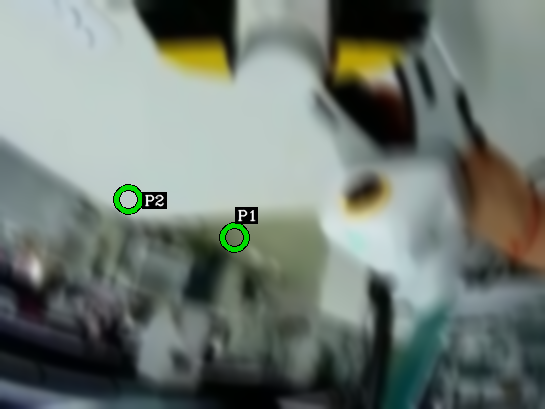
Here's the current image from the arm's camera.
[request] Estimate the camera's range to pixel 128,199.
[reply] The depth is 0.76 m.
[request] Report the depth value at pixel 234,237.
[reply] Around 3.30 m.
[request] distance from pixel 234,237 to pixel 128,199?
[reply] Somewhere around 2.57 m.
